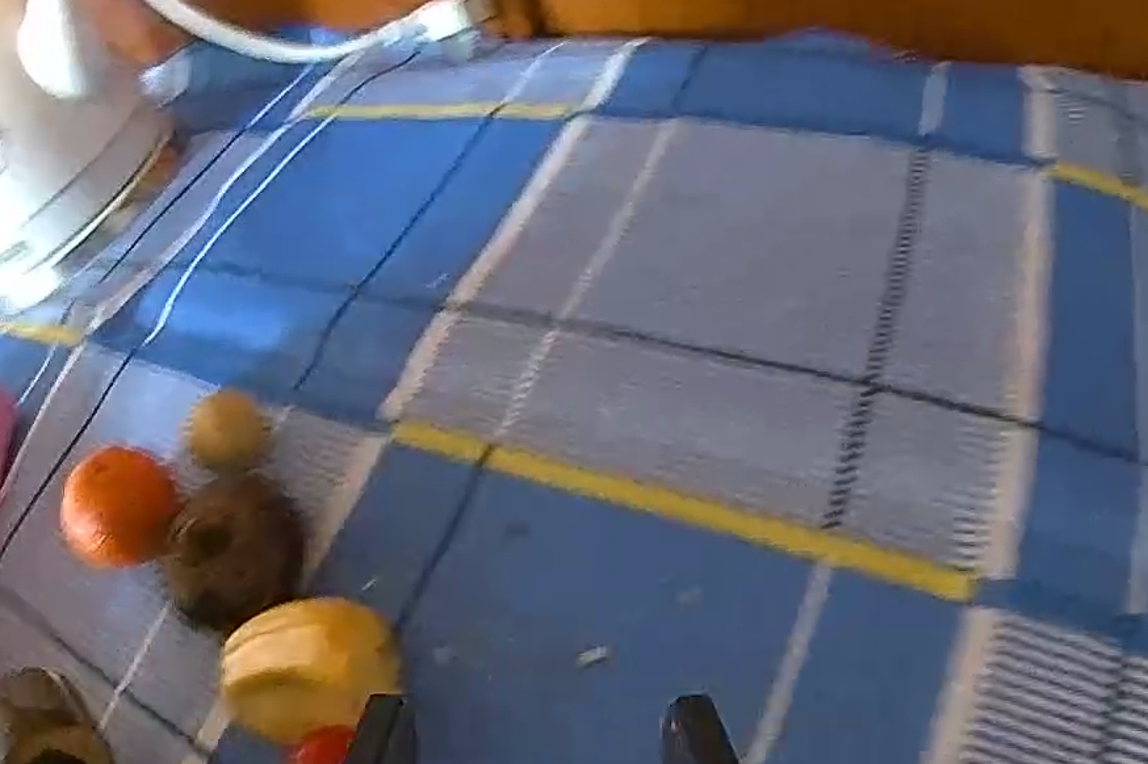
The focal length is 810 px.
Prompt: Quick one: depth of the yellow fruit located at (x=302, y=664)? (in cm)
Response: 17.4 cm.

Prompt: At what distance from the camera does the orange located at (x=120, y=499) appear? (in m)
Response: 0.216 m.

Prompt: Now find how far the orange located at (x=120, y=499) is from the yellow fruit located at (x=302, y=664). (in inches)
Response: 3.6 in.

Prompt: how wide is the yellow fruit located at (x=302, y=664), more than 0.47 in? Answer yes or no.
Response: Yes.

